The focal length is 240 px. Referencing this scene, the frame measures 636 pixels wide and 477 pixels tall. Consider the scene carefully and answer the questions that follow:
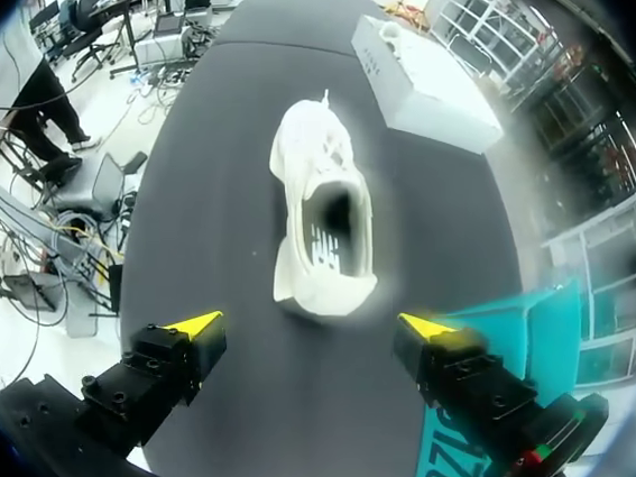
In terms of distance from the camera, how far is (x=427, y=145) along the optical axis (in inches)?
16.07

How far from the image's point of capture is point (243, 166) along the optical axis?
0.300 meters

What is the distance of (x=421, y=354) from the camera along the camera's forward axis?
0.076 metres

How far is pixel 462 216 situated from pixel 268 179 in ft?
1.107

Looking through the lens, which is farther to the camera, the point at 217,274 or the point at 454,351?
the point at 217,274

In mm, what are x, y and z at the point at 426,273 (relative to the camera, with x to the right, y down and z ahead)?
(157, 51, 316)

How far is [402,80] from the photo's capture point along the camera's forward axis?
0.326m

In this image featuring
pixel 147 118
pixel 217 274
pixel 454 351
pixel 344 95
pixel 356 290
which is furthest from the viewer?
pixel 147 118

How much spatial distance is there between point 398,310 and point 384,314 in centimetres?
2.3

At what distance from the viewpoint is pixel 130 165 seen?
3.131ft

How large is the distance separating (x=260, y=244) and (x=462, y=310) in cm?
31.7

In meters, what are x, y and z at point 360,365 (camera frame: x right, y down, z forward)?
(0.052, 0.153, 0.255)

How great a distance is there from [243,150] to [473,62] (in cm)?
192.9

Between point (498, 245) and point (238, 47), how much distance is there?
71.5 cm

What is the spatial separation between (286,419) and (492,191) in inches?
22.88

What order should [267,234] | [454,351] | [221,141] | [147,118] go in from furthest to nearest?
1. [147,118]
2. [221,141]
3. [267,234]
4. [454,351]

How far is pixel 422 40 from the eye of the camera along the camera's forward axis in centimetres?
47.0

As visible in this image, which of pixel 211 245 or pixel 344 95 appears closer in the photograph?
pixel 211 245

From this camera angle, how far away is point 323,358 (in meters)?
0.249

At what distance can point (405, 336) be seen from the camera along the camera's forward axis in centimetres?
9.1

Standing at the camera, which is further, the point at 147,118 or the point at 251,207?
the point at 147,118

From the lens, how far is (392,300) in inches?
11.42

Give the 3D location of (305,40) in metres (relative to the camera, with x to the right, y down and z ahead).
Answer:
(-0.029, -0.507, 0.453)
